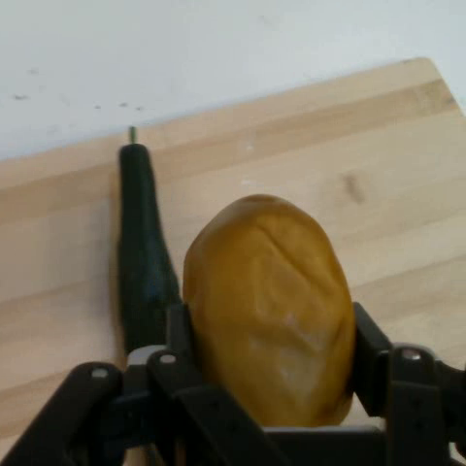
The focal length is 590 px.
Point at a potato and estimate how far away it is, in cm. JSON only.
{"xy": [269, 306], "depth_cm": 15.4}
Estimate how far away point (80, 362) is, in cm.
32.2
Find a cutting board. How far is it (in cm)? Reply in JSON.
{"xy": [40, 282], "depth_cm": 34.1}
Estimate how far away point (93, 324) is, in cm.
33.2
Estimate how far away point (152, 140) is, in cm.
38.3
